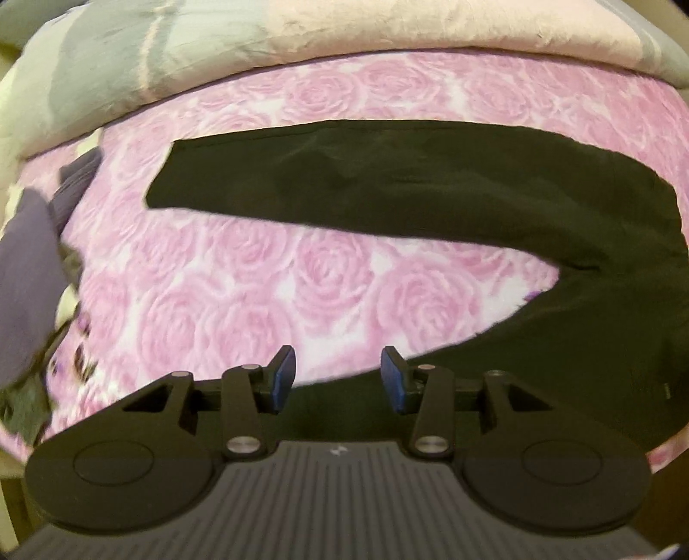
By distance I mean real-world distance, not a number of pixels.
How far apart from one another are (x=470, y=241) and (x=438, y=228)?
42 mm

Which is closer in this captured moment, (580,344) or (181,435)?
(181,435)

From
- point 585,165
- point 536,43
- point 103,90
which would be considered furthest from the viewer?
point 103,90

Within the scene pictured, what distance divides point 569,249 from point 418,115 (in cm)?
28.4

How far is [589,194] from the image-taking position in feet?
1.08

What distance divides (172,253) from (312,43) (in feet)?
1.40

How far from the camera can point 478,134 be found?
1.289 ft

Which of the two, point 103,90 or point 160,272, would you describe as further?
point 103,90

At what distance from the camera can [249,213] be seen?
0.40 m

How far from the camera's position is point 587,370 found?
262 millimetres

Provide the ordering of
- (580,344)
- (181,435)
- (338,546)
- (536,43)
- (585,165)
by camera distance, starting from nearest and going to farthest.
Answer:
(338,546)
(181,435)
(580,344)
(585,165)
(536,43)

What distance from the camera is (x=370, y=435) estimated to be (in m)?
0.28

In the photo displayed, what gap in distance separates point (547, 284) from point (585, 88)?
18.94 inches

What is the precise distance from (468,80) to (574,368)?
0.47 metres

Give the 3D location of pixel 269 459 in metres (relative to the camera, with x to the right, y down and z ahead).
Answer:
(-0.014, 0.037, 0.057)

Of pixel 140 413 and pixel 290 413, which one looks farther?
pixel 290 413

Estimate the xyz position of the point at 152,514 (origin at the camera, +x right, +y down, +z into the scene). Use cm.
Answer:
(-3.2, 4.0, 3.7)

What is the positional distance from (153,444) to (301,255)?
1.068 feet

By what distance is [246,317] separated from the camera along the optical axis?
0.35 metres

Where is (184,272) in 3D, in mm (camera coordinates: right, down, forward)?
(-202, -6, 385)

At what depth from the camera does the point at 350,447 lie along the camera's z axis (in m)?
0.06

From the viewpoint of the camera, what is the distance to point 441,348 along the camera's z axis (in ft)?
1.01

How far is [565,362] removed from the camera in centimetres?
27.0
